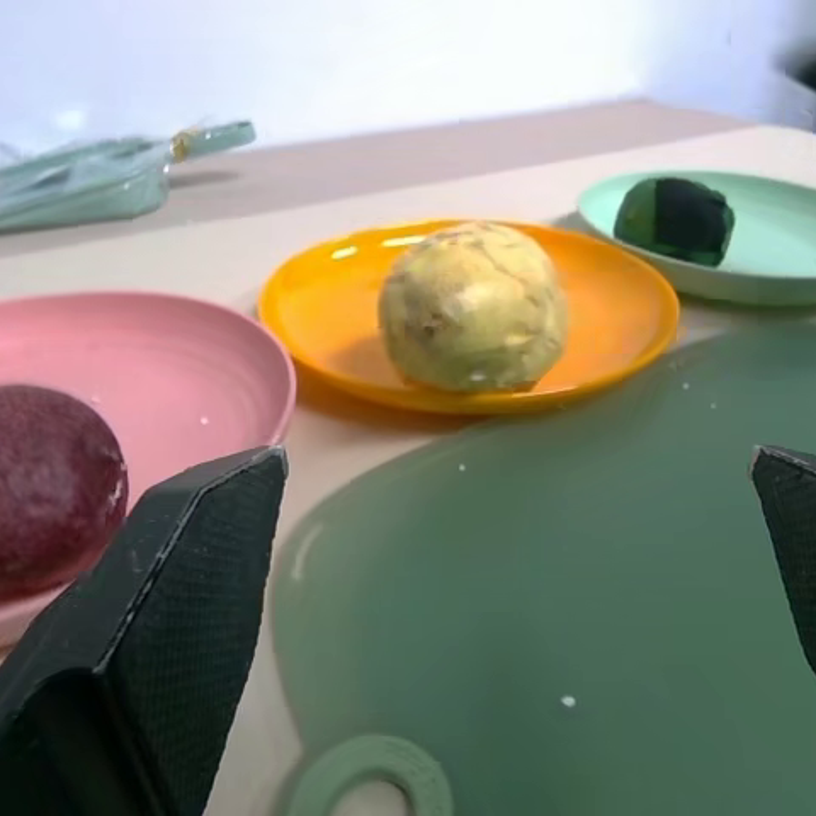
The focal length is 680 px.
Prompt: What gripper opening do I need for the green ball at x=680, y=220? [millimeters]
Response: 41mm

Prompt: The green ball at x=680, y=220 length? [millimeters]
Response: 62mm

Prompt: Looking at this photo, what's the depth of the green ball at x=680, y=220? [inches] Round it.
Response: 14in

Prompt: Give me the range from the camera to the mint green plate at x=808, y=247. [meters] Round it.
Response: 0.44m

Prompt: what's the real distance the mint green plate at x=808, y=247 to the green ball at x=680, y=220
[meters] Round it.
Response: 0.14m

